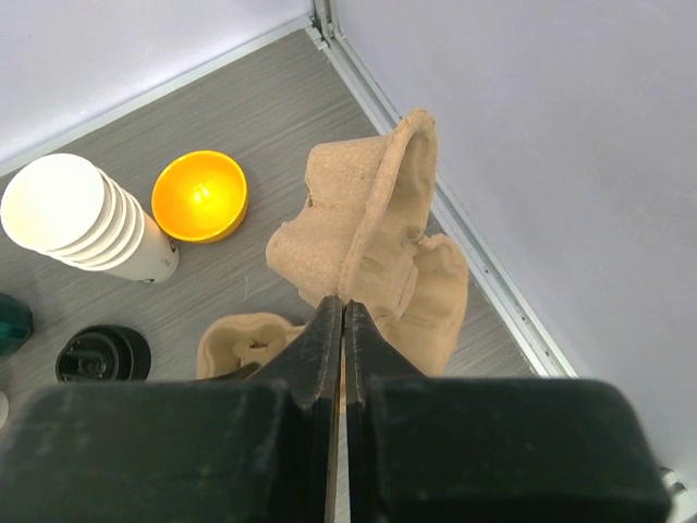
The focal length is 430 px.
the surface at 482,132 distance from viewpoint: 16.4 inches.
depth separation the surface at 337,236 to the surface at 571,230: 8.4 inches.
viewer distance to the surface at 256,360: 18.7 inches.
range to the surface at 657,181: 10.3 inches.
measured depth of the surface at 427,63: 17.6 inches.
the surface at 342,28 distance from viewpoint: 24.5 inches.
